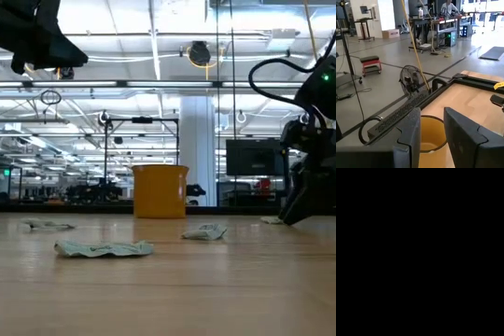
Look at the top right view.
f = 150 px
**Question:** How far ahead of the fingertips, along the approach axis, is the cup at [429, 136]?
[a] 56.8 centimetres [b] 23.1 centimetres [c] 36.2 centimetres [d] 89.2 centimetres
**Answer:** [b]

